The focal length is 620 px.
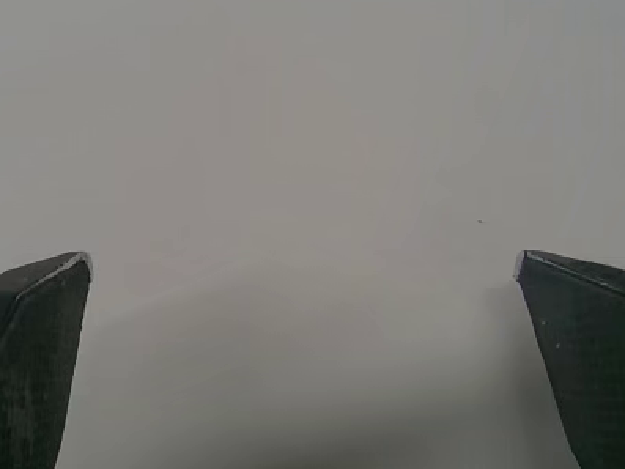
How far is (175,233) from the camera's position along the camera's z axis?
5.03 inches

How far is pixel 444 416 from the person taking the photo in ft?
0.335

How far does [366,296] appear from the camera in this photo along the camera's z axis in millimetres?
117

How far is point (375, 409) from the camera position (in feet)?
0.345

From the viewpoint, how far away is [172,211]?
13.1cm

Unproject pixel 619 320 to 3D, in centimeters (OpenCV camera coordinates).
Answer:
(3.6, 1.0, 7.7)

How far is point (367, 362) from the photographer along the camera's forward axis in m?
0.110

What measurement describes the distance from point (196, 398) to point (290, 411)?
0.053 ft

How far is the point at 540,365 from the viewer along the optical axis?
0.105m

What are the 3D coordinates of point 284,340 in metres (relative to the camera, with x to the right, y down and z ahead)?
(-0.005, 0.019, 0.114)

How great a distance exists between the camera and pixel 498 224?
0.396ft

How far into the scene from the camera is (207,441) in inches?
4.00

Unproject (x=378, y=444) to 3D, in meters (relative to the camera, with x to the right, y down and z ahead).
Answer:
(0.010, 0.033, 0.102)

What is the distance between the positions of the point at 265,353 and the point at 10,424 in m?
0.053

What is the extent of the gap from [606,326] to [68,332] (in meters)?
0.070

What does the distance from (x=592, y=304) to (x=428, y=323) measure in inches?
1.39
